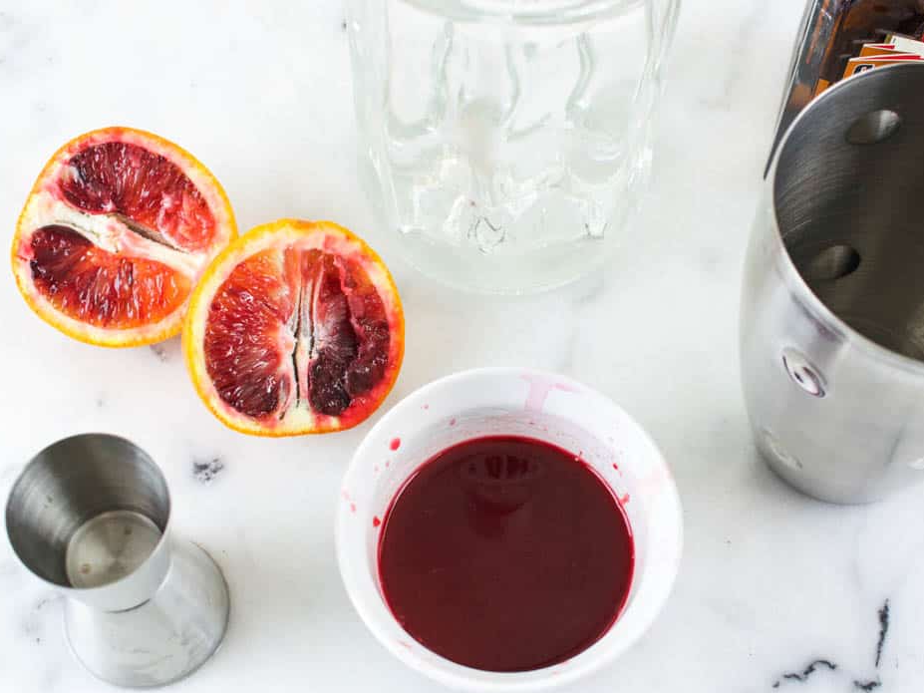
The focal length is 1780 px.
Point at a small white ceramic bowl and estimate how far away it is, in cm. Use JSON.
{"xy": [524, 419], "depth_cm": 53.1}
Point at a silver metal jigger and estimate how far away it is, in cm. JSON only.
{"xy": [117, 561], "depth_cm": 50.2}
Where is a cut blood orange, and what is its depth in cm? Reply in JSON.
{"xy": [119, 237], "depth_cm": 55.5}
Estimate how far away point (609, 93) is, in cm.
58.5
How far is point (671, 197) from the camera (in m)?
0.602
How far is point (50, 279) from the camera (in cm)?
55.0
